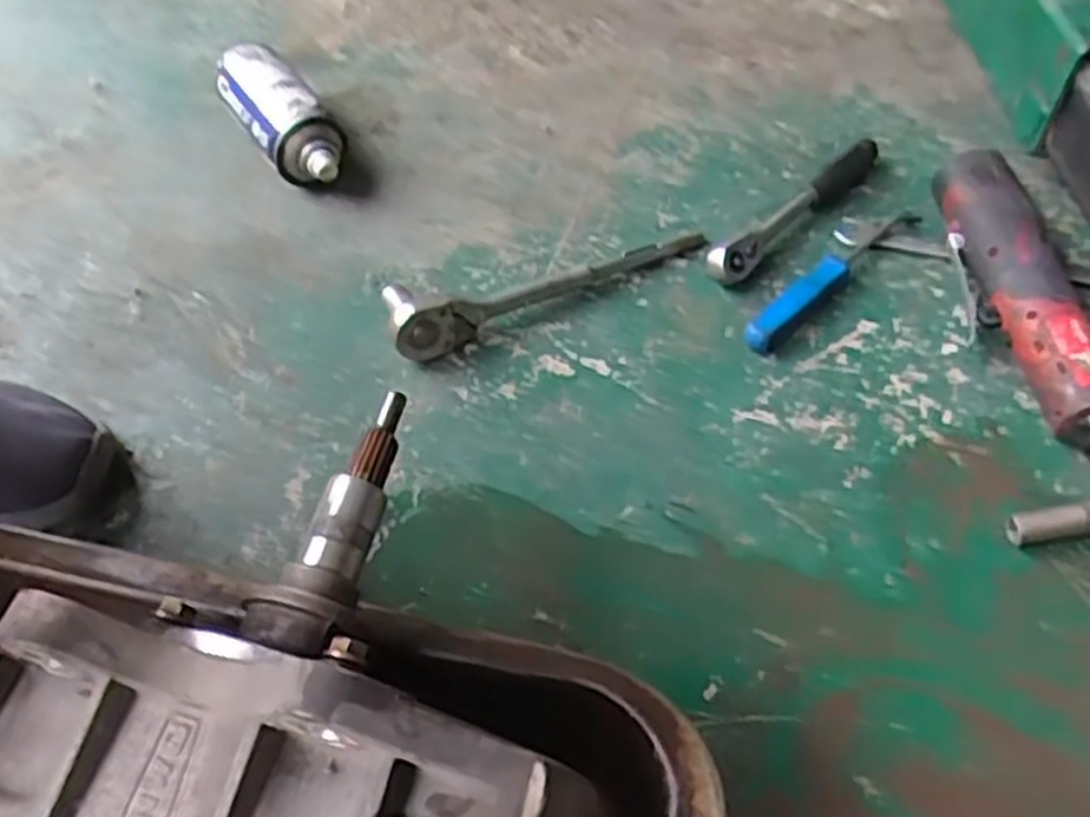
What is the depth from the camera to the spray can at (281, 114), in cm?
76.3
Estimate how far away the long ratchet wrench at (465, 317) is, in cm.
66.1
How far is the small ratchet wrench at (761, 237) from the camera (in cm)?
69.9
